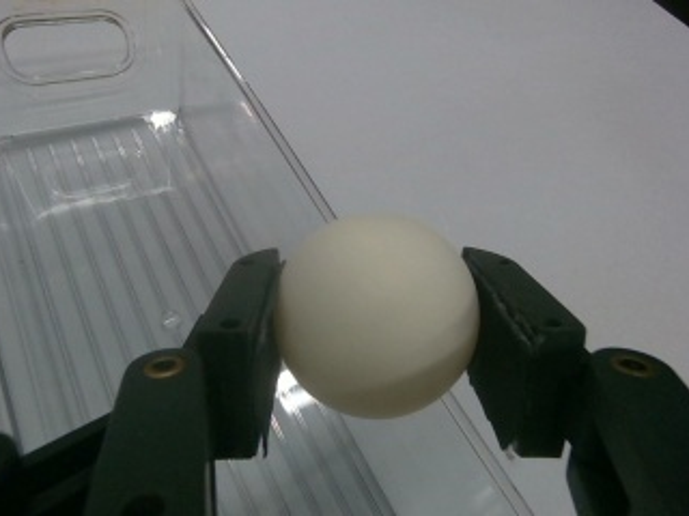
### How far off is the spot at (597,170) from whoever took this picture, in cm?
33.5 cm

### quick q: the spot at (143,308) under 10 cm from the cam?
nope

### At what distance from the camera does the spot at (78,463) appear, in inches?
2.5 in

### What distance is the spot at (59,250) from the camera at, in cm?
19.9 cm

